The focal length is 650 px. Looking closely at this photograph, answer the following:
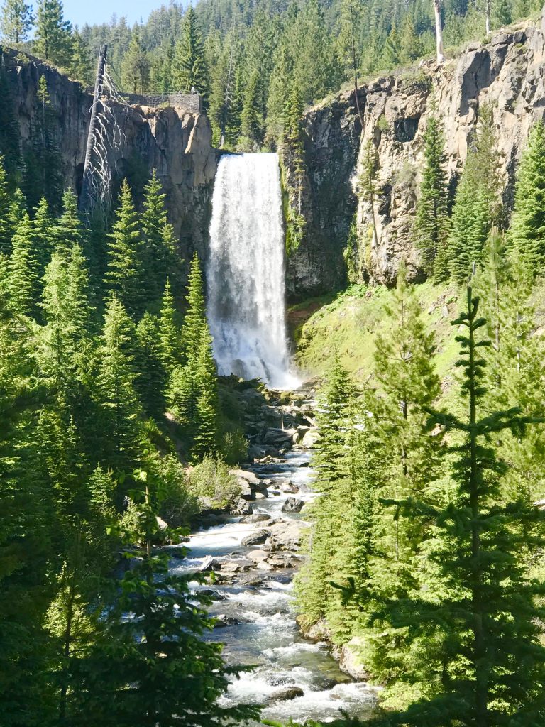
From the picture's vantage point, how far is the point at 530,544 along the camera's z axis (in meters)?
7.88

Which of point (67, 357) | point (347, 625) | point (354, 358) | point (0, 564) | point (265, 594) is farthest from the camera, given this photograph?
point (354, 358)

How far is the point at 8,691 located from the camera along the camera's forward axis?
11.3m

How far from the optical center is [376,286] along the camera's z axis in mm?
75312

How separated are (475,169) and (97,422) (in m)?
46.9

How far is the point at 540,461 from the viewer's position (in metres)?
22.4

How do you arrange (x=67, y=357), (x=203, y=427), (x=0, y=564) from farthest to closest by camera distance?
(x=203, y=427) → (x=67, y=357) → (x=0, y=564)

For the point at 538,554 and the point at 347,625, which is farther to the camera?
the point at 347,625

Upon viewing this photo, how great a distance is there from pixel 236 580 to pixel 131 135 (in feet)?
207

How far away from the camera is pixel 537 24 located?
64.9 metres

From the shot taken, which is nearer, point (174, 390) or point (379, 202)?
point (174, 390)

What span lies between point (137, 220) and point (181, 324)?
1622cm

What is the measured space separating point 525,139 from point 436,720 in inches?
2594

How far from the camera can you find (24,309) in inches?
1858

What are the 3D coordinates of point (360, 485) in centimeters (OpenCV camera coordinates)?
(311, 431, 2281)

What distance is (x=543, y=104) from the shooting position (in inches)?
2435

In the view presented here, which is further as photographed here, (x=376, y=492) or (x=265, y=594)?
(x=265, y=594)

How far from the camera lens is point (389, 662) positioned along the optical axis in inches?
757

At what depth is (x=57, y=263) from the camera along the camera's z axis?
45.8 metres

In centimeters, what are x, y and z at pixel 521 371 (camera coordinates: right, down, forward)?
(1006, 33, 2616)

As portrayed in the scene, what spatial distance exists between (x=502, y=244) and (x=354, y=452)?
51.5ft

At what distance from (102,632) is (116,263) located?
52679 millimetres

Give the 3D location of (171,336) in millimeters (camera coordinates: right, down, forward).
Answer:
(-8529, -2304, 54688)
